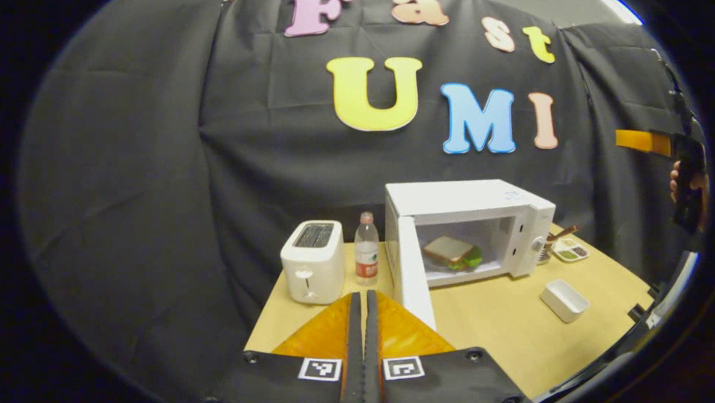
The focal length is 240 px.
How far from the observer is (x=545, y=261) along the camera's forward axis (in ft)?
1.90

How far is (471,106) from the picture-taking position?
76.8 cm

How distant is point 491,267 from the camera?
22.86 inches

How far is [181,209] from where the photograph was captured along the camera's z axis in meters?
0.61

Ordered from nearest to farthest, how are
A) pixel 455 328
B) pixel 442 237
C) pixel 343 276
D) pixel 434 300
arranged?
pixel 455 328 < pixel 434 300 < pixel 343 276 < pixel 442 237

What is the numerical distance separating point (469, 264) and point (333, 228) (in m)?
0.41

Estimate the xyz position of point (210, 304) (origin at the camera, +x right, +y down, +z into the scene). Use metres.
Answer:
(-0.562, 0.457, 0.682)

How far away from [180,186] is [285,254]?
0.47m

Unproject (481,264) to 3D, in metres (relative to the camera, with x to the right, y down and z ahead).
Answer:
(0.367, 0.218, 0.602)

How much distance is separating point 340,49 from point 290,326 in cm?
100.4

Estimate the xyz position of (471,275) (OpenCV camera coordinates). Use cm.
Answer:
(32.1, 24.5, 57.6)

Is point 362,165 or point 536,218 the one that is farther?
point 362,165

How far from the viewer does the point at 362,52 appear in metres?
0.71

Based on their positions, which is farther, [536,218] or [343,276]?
[343,276]

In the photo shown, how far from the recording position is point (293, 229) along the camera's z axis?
2.755ft

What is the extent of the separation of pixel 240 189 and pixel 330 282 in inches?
20.94

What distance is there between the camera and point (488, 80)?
0.75 metres

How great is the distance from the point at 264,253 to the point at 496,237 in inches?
32.86

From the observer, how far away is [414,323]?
0.327 feet

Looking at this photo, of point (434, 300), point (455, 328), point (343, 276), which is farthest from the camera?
point (343, 276)

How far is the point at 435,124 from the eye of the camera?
0.79 m

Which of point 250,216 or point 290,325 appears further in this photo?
point 250,216

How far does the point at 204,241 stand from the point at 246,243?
176mm
